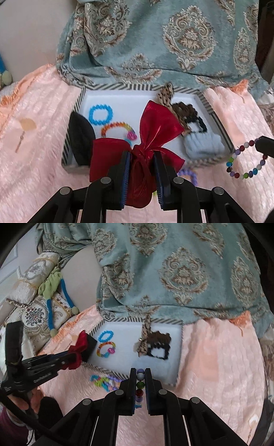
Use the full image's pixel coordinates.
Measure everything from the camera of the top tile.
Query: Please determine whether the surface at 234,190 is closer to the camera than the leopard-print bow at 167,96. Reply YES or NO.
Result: YES.
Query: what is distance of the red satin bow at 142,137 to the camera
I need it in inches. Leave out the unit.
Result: 4.9
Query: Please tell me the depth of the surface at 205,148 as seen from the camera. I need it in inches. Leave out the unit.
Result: 8.7
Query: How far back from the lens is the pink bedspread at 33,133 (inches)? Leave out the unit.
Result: 9.8
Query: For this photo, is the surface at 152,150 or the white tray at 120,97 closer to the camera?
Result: surface at 152,150
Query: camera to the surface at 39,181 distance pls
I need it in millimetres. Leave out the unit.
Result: 155
